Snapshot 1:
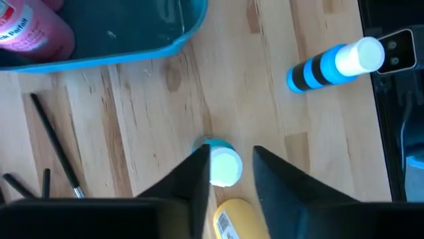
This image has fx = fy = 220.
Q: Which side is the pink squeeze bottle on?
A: left
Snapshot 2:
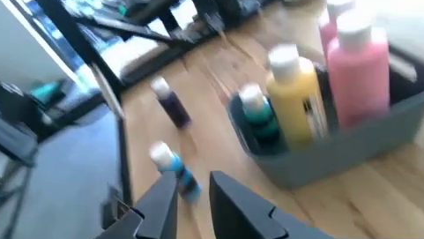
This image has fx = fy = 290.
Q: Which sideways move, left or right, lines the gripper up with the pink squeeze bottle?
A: right
